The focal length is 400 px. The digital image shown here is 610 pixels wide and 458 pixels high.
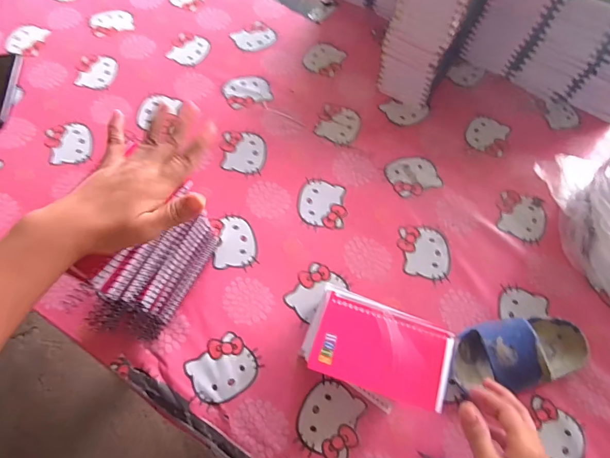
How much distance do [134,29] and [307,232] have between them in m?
0.543

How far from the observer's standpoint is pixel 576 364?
19.50 inches

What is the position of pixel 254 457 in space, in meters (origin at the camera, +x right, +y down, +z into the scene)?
(-0.057, 0.258, 0.450)

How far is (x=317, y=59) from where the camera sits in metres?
0.743

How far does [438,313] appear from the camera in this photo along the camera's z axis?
529 mm

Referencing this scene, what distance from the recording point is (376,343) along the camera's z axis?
0.412 metres

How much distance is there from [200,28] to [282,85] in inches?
8.52

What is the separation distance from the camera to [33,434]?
4.049 ft

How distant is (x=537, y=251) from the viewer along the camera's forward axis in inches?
22.85

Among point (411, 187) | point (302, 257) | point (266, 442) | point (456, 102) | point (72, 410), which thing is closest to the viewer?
point (266, 442)

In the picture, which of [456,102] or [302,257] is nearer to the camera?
[302,257]

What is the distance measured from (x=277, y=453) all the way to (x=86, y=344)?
287 millimetres

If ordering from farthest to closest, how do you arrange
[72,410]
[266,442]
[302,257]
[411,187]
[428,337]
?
[72,410] → [411,187] → [302,257] → [266,442] → [428,337]

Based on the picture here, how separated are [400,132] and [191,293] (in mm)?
427

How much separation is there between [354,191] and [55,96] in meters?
0.533

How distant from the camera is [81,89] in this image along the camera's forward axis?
2.272 feet

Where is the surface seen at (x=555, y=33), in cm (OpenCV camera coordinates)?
(39.9, -31.0, 63.5)

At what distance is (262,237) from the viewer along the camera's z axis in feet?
1.894

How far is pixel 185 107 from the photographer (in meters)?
0.685

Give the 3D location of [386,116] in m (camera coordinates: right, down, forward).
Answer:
(0.142, -0.195, 0.692)

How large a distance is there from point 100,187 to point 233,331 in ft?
0.839

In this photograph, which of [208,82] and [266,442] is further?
[208,82]
